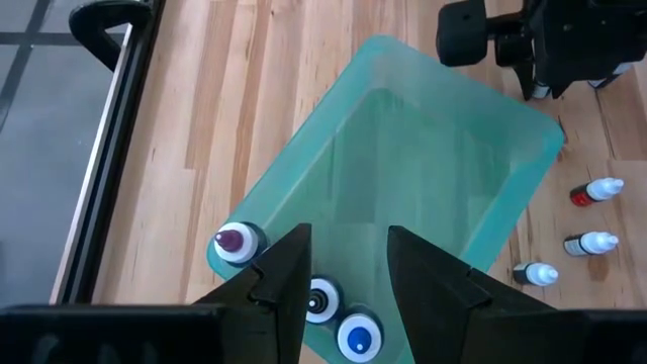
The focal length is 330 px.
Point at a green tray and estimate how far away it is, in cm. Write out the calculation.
Position in the image: (419, 153)
Opposite edges: (308, 120), (491, 263)
Span in the image = sqrt((491 - 308)**2 + (263 - 120)**2) = 232 px
Actual span ~ 23.0 cm
Depth = focal length * actual span / span in the image = 330 * 23.0 / 232 = 32.7 cm
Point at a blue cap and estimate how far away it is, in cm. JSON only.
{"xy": [358, 337], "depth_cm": 20.5}
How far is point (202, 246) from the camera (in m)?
0.33
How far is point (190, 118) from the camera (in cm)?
37.3
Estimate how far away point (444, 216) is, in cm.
31.6
